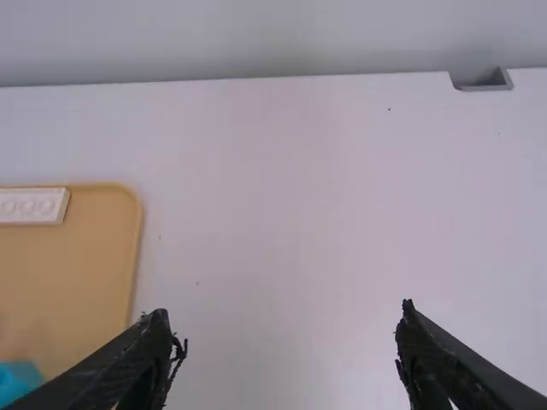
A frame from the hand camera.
Tell me how much farther the gripper must advance to line up with the blue block. Answer in a sentence.
The along-axis distance from the fingertips to the blue block works out to 7.7 centimeters.
Where's the blue block relative to the claw, left or right? Answer in a sentence.
To grasp the blue block, the jaws have to slide left.
how much up/down does the arm need to go, in the gripper's frame, to face the blue block straight on
Answer in a sentence.
In the gripper frame, the vertical correction needed to align with the blue block is 12.4 centimeters down.
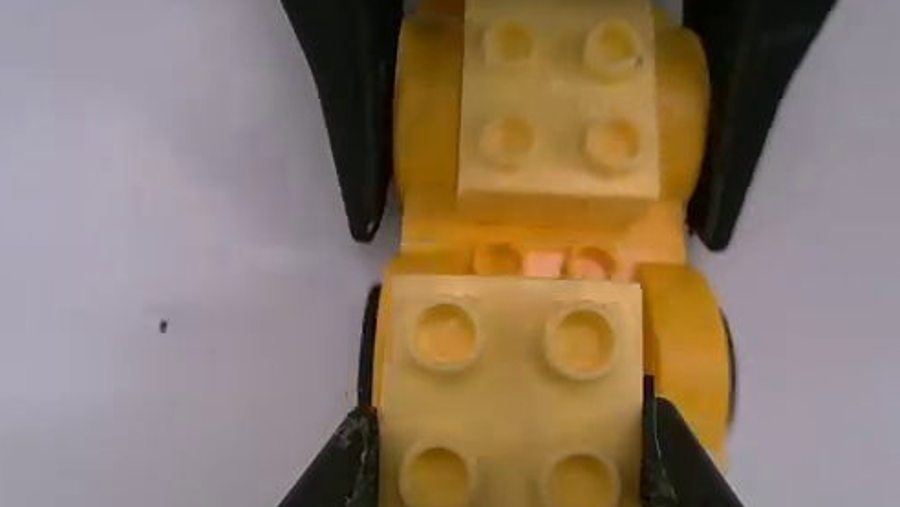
Tell me how much farther the gripper must advance to line up with the yellow block seen at (560, 123). Answer in a sentence.
The along-axis distance from the fingertips to the yellow block seen at (560, 123) works out to 3.7 centimeters.
Where's the yellow block seen at (560, 123) relative to the claw, left or right? Answer in a sentence.
To grasp the yellow block seen at (560, 123), the jaws have to slide right.
how much up/down does the arm need to go, in the gripper's frame, to face the yellow block seen at (560, 123) straight on
Answer in a sentence.
In the gripper frame, the vertical correction needed to align with the yellow block seen at (560, 123) is 3.3 centimeters up.
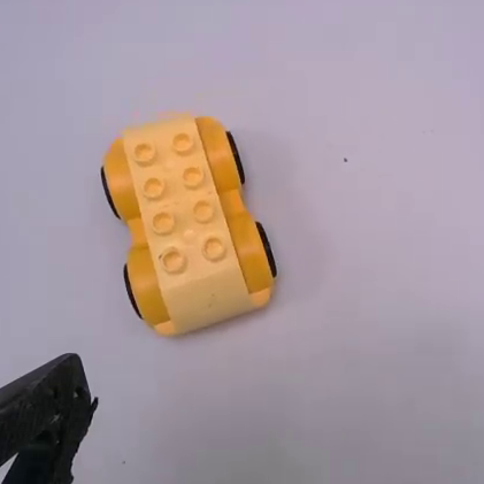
Tell me how much farther the gripper must advance to line up with the studded yellow block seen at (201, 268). Answer in a sentence.
The along-axis distance from the fingertips to the studded yellow block works out to 7.8 centimeters.
Where's the studded yellow block relative to the claw, left or right? Answer in a sentence.
To grasp the studded yellow block, the jaws have to slide left.
